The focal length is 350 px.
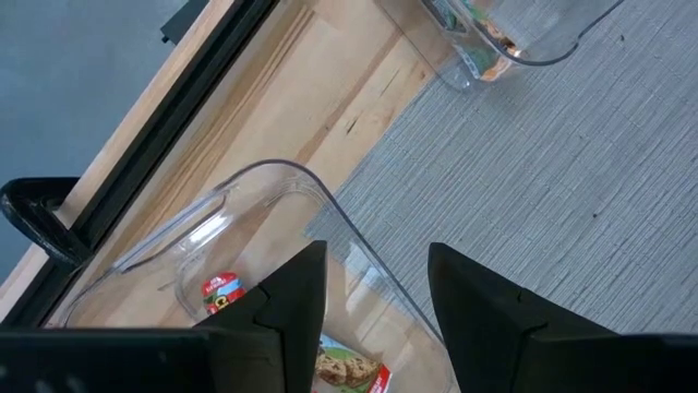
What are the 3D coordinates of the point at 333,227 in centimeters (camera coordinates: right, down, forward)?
(-1.5, 2.3, 29.7)

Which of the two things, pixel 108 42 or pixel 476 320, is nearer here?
pixel 476 320

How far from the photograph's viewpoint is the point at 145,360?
35 mm

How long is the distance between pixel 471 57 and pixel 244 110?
18.8 cm

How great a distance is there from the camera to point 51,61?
3.568 feet

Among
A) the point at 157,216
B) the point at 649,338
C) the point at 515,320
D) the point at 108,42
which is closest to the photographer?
the point at 649,338

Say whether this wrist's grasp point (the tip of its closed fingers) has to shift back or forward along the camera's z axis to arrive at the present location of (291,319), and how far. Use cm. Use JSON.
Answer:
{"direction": "back", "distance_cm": 4.7}

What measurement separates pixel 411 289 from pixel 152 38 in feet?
3.947

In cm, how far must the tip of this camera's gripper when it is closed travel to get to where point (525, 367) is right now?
5.4

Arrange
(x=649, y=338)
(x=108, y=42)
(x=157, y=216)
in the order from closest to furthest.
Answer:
(x=649, y=338)
(x=157, y=216)
(x=108, y=42)

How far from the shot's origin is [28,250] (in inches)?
10.70

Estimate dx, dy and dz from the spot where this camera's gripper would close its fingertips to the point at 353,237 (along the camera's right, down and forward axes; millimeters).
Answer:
(-8, 12, 188)

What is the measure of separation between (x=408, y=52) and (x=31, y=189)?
31.6 centimetres

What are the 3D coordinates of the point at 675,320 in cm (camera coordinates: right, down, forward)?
(28.8, 10.7, 31.1)

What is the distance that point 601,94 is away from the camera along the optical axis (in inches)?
11.99

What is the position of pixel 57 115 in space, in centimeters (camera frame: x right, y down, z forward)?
(-92.0, -26.5, 109.2)

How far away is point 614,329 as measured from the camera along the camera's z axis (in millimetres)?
309

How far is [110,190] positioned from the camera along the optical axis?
27.4 centimetres

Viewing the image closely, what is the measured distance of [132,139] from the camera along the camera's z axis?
273mm

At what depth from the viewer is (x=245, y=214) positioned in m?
0.294

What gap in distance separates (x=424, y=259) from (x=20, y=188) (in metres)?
0.317

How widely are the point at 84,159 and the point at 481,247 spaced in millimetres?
1251

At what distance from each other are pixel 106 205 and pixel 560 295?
15.13 inches

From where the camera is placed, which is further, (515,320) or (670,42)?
(670,42)

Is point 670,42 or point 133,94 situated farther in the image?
point 133,94

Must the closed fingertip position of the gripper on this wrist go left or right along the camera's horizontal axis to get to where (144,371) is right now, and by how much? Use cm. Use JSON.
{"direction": "left", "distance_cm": 3.1}

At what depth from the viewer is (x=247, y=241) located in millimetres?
294
